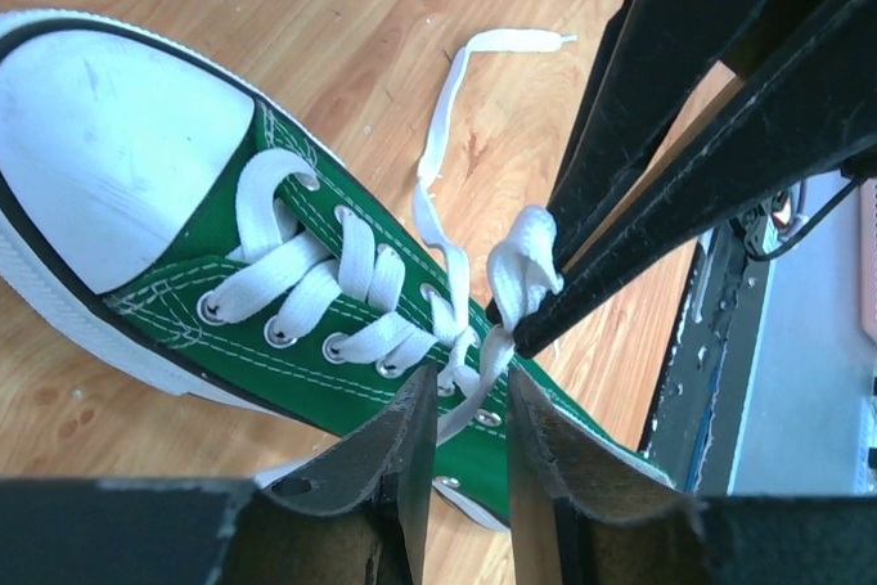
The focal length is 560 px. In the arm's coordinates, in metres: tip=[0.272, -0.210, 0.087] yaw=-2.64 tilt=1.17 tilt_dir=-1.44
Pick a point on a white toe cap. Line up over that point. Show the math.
White toe cap: pixel (116, 125)
Spot straight below the gripper: (331, 381)
Offset right in the image: about -0.082 m
Offset up in the image: about 0.059 m
Image right, in the arm's axes = (cos(yaw), sin(yaw)) = (cos(-2.64), sin(-2.64)) = (-0.877, -0.481)
Image up, in the arm's axes = (-sin(yaw), cos(yaw)) = (0.481, -0.877)
Move = offset right * image right + offset up * image up = -0.082 * (-0.877, -0.481) + 0.059 * (0.481, -0.877) = (0.100, -0.012) m
New position = tip + move = (0.272, -0.210) + (0.100, -0.012) = (0.372, -0.222) m
Distance to move = sqrt(0.100^2 + (-0.012)^2) = 0.101 m
Lined up before moving (within 0.02 m)? 0.101 >= 0.02, so no
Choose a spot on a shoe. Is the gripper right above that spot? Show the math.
Shoe: pixel (172, 221)
Spot straight below the gripper: (331, 381)
Offset right in the image: about -0.068 m
Offset up in the image: about 0.038 m
Image right, in the arm's axes = (cos(yaw), sin(yaw)) = (cos(-2.64), sin(-2.64)) = (-0.877, -0.481)
Image up, in the arm's axes = (-sin(yaw), cos(yaw)) = (0.481, -0.877)
Move = offset right * image right + offset up * image up = -0.068 * (-0.877, -0.481) + 0.038 * (0.481, -0.877) = (0.078, -0.001) m
New position = tip + move = (0.272, -0.210) + (0.078, -0.001) = (0.350, -0.211) m
Distance to move = sqrt(0.078^2 + (-0.001)^2) = 0.078 m
Lined up (within 0.02 m)? 0.078 >= 0.02, so no
